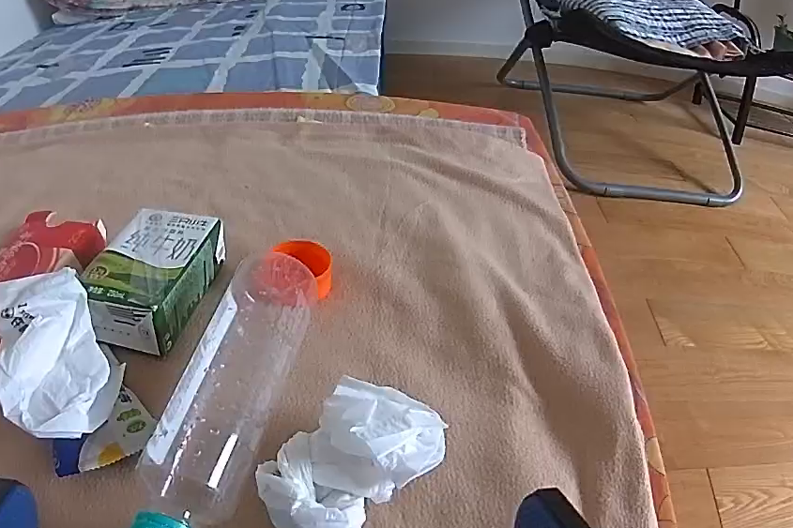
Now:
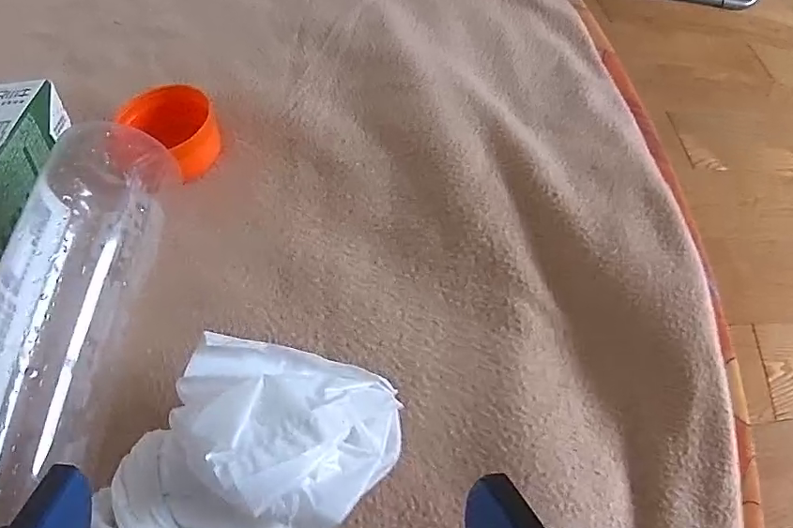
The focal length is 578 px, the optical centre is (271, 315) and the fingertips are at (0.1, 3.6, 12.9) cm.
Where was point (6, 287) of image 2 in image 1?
[207, 343]
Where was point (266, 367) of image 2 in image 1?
[376, 396]
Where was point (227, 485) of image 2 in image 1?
[363, 442]
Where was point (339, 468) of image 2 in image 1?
[415, 449]
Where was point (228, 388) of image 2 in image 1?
[358, 402]
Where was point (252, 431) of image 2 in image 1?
[373, 421]
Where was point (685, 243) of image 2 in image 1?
[616, 358]
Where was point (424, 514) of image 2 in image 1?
[456, 495]
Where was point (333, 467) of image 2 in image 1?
[413, 447]
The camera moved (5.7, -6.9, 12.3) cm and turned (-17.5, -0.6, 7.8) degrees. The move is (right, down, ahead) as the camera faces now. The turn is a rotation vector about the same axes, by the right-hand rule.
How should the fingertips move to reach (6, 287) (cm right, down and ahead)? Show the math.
Same point in image 1: (207, 343)
Lens distortion: too large to triangulate
Depth ≈ 18.4 cm
Right of the camera ≈ -9.1 cm
Down from the camera ≈ -1.0 cm
From the fingertips = (right, down, depth) - fingertips = (-9.1, -1.0, 18.4) - (0.1, 3.6, 12.9) = (-9.2, -4.6, 5.5) cm
Would the fingertips close on that exact spot? no
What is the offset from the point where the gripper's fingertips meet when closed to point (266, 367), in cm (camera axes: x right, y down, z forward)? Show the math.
Same point in image 1: (376, 396)
Lens distortion: small
With the camera's turn undone = (376, 396) rotated by (17.5, 0.6, -7.8) degrees = (381, 203)
Shift in y = 203 - 367 = -164 px
Pixels from centre = 203 - 315 = -112 px
Depth = (focal length × move down - pixels from centre × move ahead) / shift = (578 × (-6.9) - (-112) × 12.3) / (-164) = (-3988.2 - (-1377.6)) / (-164) = -2610.6 / (-164) = 15.9 cm
Right of the camera = (x - centre x) × depth / focal length = (266 - 271) × 15.9 / 578 = -0.1 cm
Down from the camera = (y - centre y) × depth / focal length = (367 - 315) × 15.9 / 578 = 1.4 cm
From the fingertips = (right, down, depth) - fingertips = (-0.1, 1.4, 15.9) - (0.1, 3.6, 12.9) = (-0.2, -2.2, 3.0) cm
Would the fingertips close on that exact spot? no
